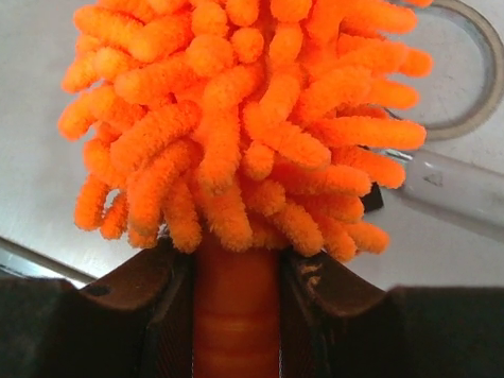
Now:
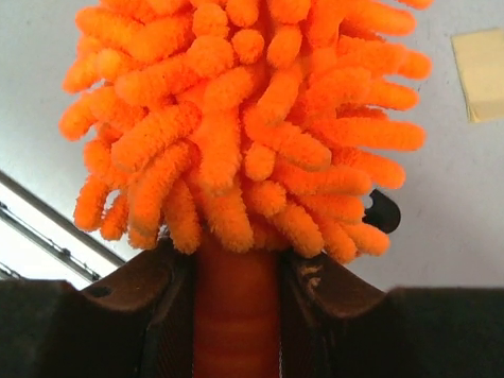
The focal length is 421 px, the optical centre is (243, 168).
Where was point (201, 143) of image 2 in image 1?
moved
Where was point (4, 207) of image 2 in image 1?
hidden
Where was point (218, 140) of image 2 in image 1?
moved
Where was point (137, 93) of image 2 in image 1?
moved
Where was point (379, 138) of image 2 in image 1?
moved
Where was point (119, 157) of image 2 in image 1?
moved
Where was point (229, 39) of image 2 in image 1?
moved
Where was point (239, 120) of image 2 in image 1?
moved
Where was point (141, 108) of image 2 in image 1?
moved
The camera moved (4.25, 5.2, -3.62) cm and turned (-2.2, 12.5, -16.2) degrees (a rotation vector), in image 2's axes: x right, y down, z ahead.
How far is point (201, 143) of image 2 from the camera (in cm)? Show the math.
Same point in image 1: it moved, so can't triangulate
Depth ~ 9.7 cm
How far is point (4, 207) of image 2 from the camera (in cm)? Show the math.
Same point in image 1: hidden, so can't triangulate
Depth ~ 27.3 cm
